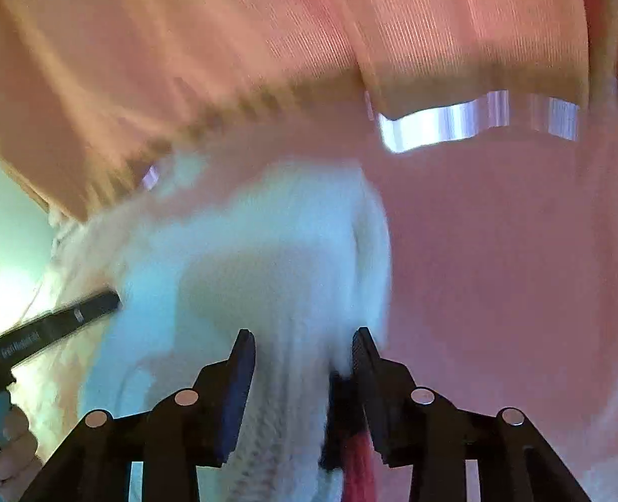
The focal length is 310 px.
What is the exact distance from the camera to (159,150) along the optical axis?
0.44 metres

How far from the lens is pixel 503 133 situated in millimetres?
256

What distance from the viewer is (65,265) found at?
47.5 cm

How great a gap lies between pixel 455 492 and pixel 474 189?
9.51 inches

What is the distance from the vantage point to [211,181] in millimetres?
402

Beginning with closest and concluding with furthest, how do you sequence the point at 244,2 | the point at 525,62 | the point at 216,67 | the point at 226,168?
the point at 525,62 < the point at 244,2 < the point at 216,67 < the point at 226,168

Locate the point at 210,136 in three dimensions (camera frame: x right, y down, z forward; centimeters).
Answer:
(-15.0, -17.6, 43.7)

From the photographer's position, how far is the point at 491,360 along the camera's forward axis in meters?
0.15

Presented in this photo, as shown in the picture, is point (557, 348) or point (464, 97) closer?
point (557, 348)

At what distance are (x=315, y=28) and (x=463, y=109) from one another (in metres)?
0.18

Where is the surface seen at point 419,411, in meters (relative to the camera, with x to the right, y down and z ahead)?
(0.030, 0.043, 0.071)

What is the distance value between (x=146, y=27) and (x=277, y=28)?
6.51 inches

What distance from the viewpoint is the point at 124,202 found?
50.2cm

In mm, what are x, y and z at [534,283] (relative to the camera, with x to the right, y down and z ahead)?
(153, 21, 168)

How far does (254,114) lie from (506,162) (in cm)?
31.9

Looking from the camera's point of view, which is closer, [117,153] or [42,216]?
[117,153]

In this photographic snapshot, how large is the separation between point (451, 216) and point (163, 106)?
395mm

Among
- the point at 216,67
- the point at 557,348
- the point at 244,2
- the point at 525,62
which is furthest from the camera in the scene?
the point at 216,67

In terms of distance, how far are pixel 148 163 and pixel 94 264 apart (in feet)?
0.64

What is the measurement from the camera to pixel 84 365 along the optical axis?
11.28 inches

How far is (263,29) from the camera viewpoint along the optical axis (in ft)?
0.92

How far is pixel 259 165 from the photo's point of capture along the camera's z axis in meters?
0.38
